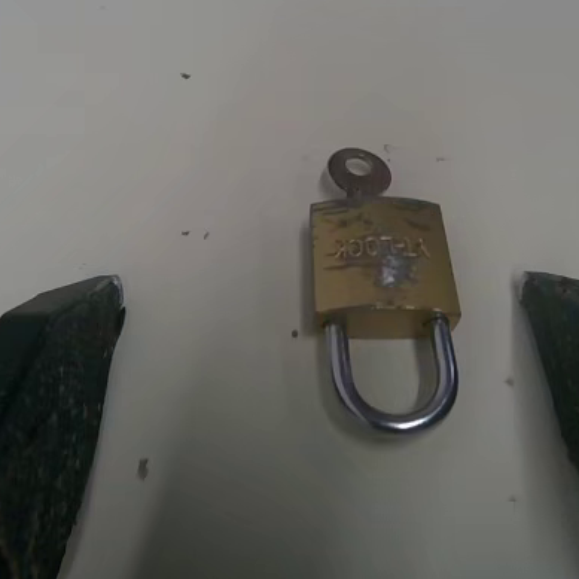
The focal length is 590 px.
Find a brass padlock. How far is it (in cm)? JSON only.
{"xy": [383, 273], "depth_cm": 9.4}
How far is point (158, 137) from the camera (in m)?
0.131
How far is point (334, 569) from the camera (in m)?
0.081
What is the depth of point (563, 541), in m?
0.083
